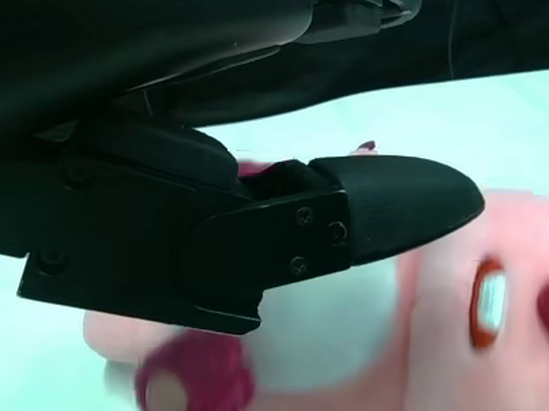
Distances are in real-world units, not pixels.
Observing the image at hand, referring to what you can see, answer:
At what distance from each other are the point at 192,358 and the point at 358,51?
734mm

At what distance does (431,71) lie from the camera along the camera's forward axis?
81.1 cm

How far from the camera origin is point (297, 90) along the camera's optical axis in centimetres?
85.9

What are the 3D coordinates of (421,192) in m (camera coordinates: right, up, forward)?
(0.030, 0.003, 0.106)

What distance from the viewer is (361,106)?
1.687 feet

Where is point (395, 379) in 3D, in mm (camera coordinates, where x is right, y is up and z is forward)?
(36, -52, 162)

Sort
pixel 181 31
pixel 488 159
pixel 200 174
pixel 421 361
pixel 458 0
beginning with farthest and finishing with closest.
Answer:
pixel 458 0 → pixel 488 159 → pixel 421 361 → pixel 200 174 → pixel 181 31

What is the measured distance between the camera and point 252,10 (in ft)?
0.243

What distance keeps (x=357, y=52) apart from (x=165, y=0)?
794 millimetres

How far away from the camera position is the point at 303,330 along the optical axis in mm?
163

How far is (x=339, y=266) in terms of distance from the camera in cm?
10.0

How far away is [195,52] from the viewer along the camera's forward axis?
7.2 centimetres

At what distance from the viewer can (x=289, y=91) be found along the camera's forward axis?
2.826ft

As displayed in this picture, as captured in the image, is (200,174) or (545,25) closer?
(200,174)

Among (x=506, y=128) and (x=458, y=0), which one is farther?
(x=458, y=0)

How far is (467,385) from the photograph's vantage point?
144 mm

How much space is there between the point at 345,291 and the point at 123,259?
9.1 cm

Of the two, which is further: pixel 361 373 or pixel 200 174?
pixel 361 373

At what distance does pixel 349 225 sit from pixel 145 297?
0.037 meters

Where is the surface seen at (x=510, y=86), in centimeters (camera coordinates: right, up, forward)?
(24.1, 12.2, 52.7)

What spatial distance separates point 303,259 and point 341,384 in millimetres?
79

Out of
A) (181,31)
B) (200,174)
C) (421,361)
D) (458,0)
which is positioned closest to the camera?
(181,31)

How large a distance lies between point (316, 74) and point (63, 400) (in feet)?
2.224
